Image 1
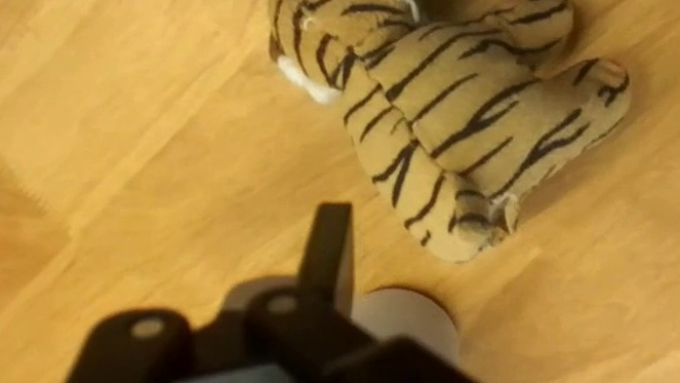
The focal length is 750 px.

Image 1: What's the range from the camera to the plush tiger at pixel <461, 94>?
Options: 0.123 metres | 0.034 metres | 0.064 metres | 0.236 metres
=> 0.236 metres
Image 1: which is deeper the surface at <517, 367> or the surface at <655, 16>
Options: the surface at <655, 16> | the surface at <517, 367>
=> the surface at <517, 367>
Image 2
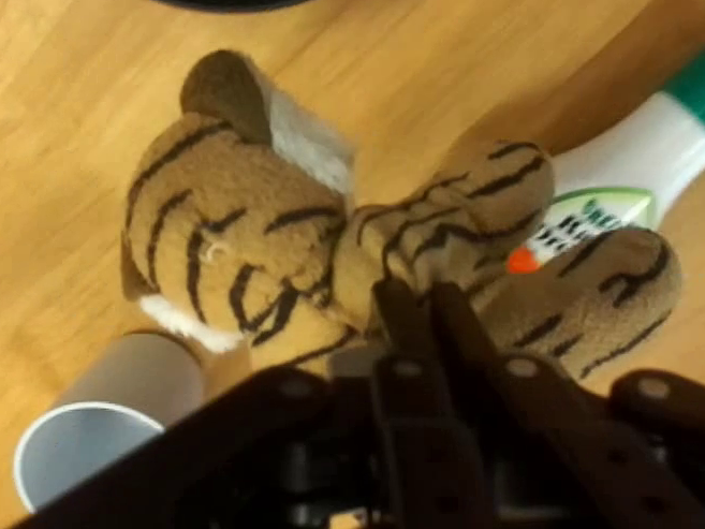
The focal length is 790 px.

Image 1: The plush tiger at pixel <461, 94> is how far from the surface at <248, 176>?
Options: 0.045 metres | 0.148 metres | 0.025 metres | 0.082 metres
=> 0.148 metres
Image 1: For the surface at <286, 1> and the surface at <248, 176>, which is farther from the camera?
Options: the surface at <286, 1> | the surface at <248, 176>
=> the surface at <248, 176>
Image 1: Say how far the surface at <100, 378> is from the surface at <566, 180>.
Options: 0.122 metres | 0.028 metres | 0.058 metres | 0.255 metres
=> 0.255 metres
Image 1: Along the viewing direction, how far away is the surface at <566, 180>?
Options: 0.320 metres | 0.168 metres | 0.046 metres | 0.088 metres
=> 0.320 metres
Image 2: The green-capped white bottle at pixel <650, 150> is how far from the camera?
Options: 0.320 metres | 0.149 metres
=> 0.320 metres
